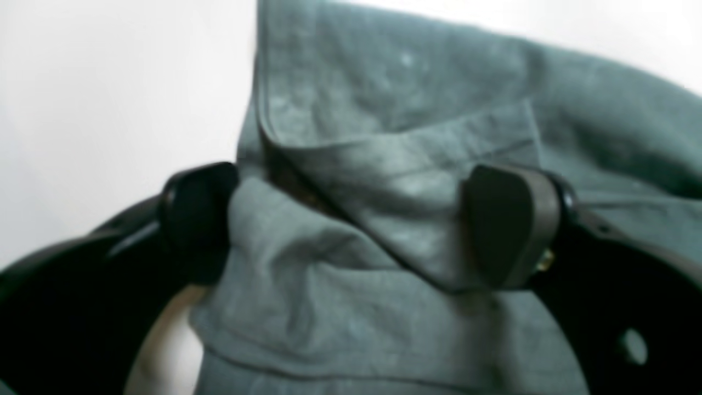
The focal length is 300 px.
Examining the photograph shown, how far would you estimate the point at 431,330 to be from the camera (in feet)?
0.31

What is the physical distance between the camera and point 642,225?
10.5 cm

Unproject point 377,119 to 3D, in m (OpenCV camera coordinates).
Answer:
(0.006, -0.026, 0.097)

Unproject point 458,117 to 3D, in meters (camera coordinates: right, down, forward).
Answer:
(0.034, -0.028, 0.100)

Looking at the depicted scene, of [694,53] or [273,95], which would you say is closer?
[273,95]

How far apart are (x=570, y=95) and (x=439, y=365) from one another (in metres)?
0.10

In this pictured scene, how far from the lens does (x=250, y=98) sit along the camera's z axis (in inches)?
3.91

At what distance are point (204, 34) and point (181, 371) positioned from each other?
0.12 m

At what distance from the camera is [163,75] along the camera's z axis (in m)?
0.11

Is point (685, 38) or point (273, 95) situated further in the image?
point (685, 38)

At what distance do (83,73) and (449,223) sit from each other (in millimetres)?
139

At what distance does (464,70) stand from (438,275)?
0.224 feet

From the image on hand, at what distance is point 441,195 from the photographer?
0.312ft

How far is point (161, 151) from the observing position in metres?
0.11

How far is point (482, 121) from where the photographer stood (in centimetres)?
10.1

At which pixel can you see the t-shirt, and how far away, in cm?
(384,82), 9.7 cm

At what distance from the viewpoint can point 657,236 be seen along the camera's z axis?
0.345 ft
